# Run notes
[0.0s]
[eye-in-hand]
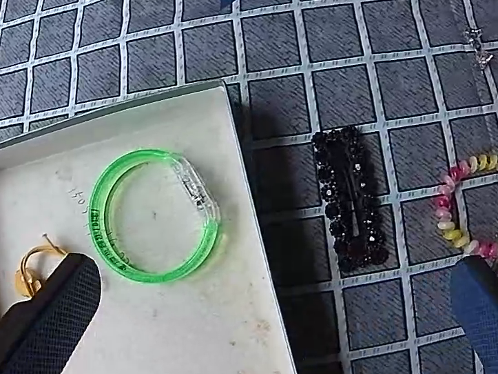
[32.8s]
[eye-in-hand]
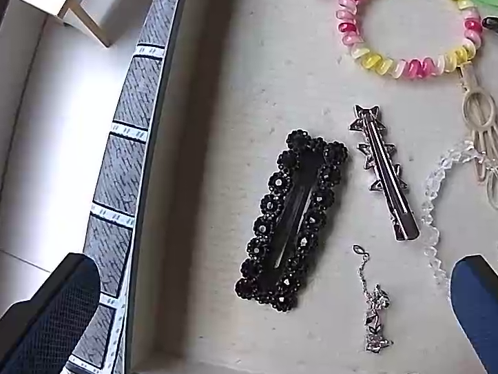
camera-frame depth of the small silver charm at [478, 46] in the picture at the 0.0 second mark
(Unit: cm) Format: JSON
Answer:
{"result_cm": 25.8}
